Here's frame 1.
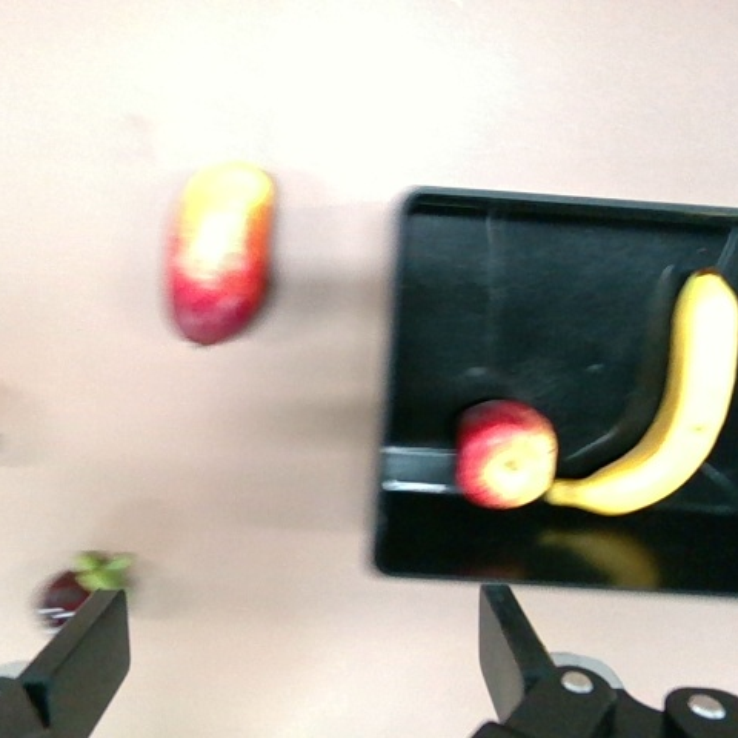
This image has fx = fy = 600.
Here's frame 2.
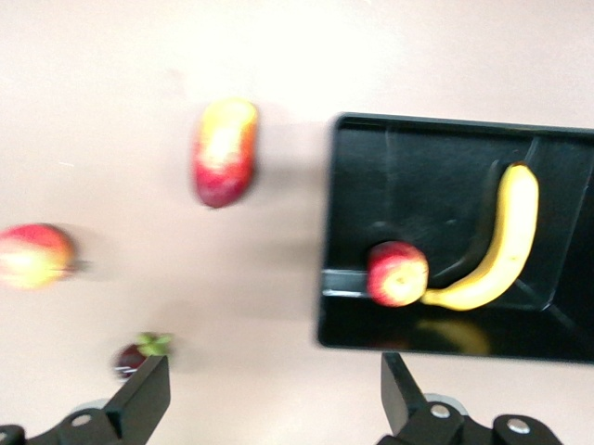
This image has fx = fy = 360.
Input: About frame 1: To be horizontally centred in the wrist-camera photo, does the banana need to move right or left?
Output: left
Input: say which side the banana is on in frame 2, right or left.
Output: right
